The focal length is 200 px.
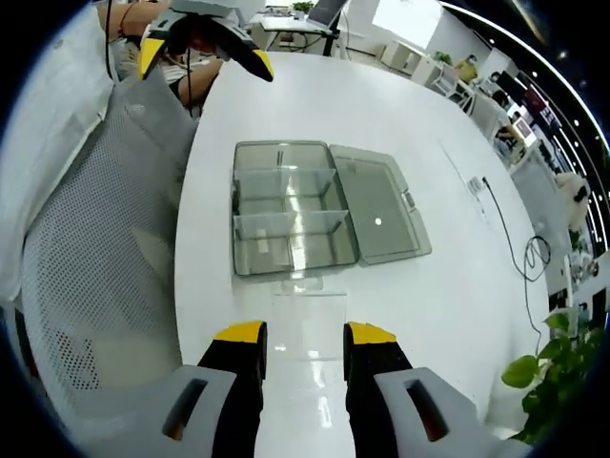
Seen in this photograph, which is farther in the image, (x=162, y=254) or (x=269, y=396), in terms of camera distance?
(x=162, y=254)

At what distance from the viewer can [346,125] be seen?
35.2cm

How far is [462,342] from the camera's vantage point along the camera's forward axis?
0.213m

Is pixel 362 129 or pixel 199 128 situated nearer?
pixel 199 128

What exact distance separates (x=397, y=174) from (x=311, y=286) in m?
0.219

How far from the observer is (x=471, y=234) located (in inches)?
12.06

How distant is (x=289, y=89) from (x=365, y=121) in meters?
0.194

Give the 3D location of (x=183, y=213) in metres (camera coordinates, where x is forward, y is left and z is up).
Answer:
(0.223, 0.156, 0.026)

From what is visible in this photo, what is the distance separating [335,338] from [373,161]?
247 millimetres

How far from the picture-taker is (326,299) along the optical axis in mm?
214

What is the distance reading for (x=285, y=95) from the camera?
0.367 metres

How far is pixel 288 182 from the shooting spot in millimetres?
232

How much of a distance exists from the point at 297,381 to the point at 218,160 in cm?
30.4

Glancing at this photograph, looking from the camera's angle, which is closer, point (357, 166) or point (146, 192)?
point (146, 192)

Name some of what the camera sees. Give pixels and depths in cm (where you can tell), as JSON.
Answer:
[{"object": "open clear plastic box", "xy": [287, 204]}, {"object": "white table", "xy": [429, 316], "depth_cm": 22.4}]

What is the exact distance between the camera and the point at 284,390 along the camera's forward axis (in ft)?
0.537

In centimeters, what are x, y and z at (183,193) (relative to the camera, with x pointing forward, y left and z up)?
(23.3, 16.6, 5.4)

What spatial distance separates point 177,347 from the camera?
165 millimetres
